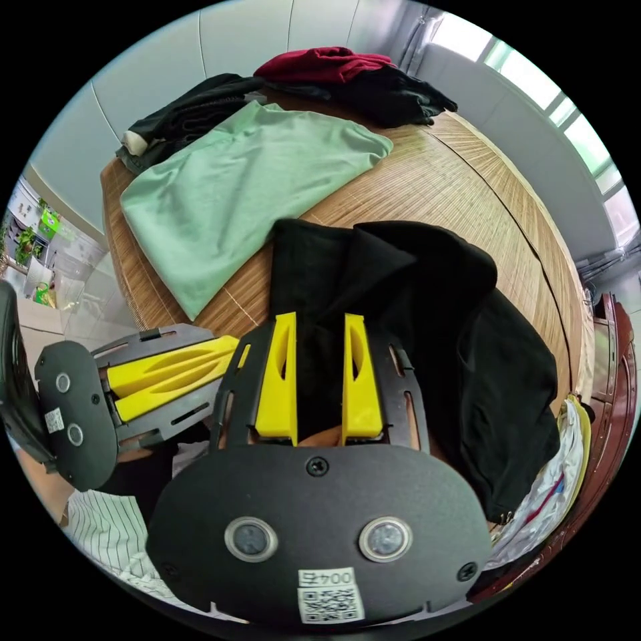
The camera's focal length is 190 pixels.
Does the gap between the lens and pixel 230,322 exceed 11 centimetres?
Yes

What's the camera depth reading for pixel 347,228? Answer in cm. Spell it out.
Nineteen centimetres

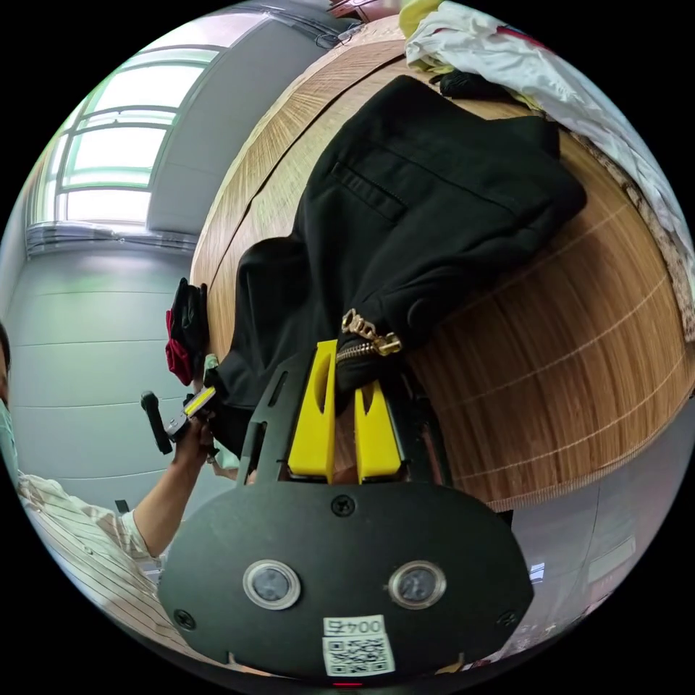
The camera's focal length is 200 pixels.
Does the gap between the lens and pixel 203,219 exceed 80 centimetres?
Yes

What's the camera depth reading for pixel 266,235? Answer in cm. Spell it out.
Thirty-nine centimetres

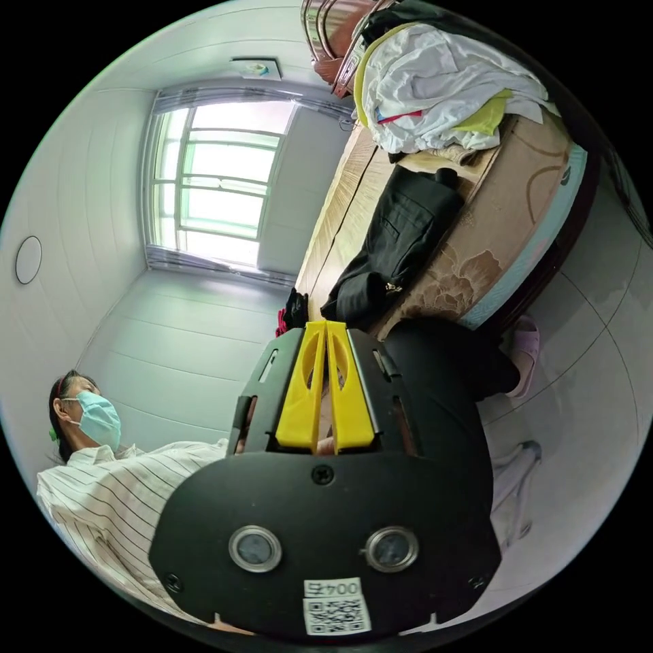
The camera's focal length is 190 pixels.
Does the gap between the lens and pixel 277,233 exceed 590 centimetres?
No

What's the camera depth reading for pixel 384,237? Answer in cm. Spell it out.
Forty-three centimetres

